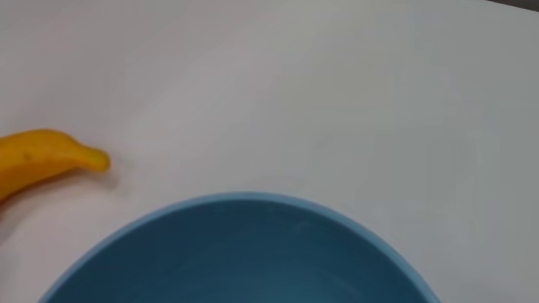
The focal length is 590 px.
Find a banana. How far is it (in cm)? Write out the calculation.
Location: (33, 155)
Edges: (39, 129), (53, 176)
Size in pixels = √((53 - 39)² + (176 - 129)²) = 49 px
Actual size ≈ 3.5 cm
Distance = focal length × actual size / size in pixels = 590 × 3.5 / 49 = 42.1 cm
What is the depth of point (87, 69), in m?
0.513
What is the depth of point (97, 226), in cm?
38.6
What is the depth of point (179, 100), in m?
0.468
